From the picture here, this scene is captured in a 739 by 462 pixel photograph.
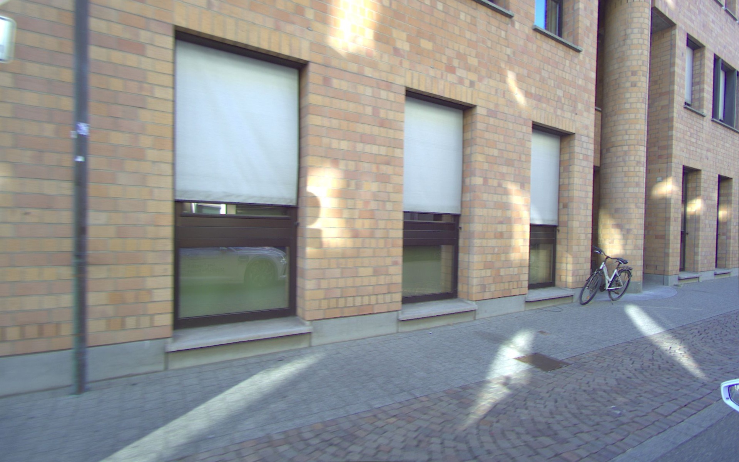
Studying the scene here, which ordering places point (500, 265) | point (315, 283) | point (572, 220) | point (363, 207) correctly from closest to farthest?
point (315, 283) < point (363, 207) < point (500, 265) < point (572, 220)

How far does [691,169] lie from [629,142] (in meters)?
4.85

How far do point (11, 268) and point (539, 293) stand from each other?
24.8 feet

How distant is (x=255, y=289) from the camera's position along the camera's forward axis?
16.4ft

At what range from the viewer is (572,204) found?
26.2ft

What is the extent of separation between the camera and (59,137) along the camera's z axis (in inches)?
135

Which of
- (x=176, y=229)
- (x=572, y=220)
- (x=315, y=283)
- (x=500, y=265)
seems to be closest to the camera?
(x=176, y=229)

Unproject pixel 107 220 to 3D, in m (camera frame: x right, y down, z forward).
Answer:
(-2.56, -0.12, 3.65)

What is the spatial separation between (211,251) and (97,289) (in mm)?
1269

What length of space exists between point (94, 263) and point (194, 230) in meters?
1.03

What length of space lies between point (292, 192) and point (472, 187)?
10.0ft

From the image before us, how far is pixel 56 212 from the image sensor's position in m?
3.48

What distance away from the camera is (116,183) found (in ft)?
12.0

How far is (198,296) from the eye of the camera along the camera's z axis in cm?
460

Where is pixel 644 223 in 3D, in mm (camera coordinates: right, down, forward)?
(8161, -310, 11386)

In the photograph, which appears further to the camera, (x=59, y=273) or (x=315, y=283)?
(x=315, y=283)

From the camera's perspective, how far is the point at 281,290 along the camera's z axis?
5.16m

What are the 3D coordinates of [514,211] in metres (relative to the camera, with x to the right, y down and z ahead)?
(2.58, -0.40, 6.89)

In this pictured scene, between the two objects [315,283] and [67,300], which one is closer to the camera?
[67,300]

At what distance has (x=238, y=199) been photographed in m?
4.57

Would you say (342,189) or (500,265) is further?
(500,265)

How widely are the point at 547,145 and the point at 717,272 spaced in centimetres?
1054

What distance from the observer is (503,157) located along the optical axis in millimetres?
6668
